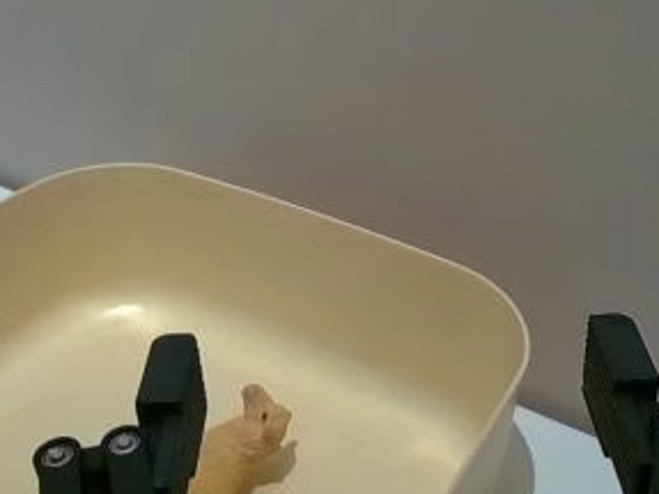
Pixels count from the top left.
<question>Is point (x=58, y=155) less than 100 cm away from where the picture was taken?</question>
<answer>yes</answer>
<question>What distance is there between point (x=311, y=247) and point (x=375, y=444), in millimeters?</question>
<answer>about 91 mm</answer>
